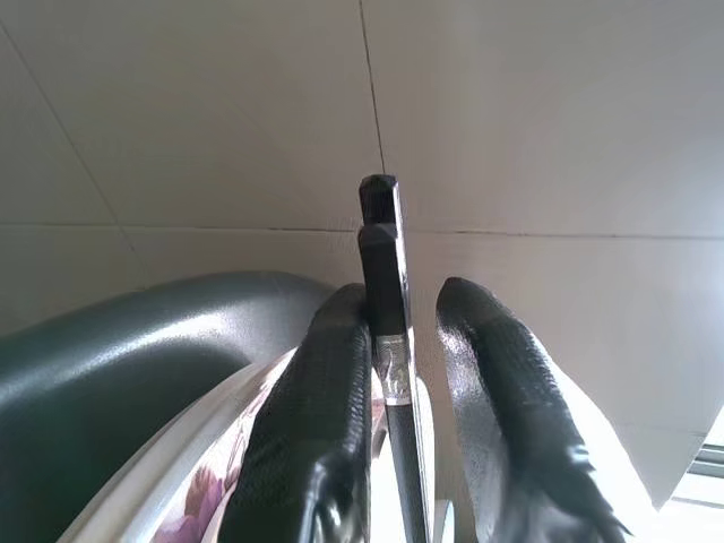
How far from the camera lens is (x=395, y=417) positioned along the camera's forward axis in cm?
10.7

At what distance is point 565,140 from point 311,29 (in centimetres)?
15.1

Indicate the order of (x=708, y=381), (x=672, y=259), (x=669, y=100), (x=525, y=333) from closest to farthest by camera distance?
(x=525, y=333) → (x=669, y=100) → (x=672, y=259) → (x=708, y=381)

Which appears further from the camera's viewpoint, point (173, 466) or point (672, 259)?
point (672, 259)

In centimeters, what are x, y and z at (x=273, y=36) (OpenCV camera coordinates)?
(-5.0, -12.7, 25.5)

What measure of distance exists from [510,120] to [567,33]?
49 millimetres

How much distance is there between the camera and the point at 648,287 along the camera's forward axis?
31.0cm

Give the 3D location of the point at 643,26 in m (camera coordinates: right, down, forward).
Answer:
(0.127, -0.107, 0.207)

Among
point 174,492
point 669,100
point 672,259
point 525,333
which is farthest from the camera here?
point 672,259

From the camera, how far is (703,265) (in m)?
0.29

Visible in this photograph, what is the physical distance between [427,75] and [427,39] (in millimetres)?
19

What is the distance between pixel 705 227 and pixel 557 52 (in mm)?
142

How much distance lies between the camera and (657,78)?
22.0 centimetres

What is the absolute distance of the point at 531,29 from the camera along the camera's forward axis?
8.62 inches

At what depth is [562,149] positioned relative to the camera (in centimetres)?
25.6

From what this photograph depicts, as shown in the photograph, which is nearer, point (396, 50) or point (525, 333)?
point (525, 333)

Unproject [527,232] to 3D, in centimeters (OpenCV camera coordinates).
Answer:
(10.9, -2.0, 30.1)

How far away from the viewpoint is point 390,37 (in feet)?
0.78

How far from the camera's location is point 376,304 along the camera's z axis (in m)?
0.09

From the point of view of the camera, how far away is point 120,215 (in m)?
0.40

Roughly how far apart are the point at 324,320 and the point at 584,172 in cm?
23.2

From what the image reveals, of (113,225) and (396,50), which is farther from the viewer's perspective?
(113,225)

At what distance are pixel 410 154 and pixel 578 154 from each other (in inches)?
3.78
